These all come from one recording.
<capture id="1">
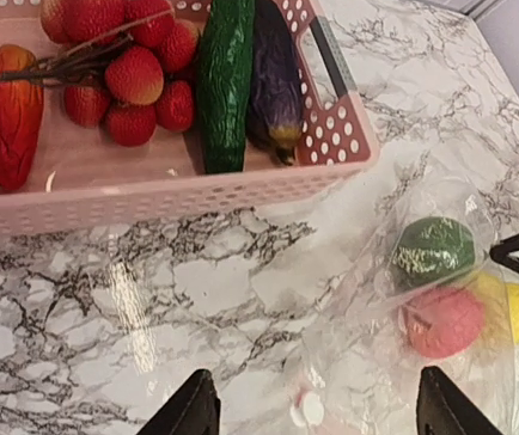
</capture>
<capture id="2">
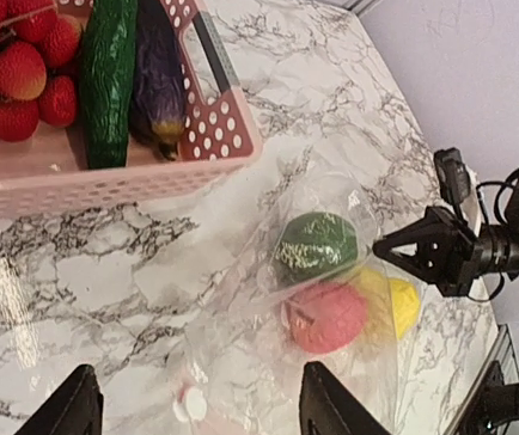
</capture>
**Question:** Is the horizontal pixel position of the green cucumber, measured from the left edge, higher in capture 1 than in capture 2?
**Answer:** yes

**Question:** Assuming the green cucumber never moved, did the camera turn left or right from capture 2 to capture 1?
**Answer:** left

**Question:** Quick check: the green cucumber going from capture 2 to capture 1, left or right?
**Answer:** right

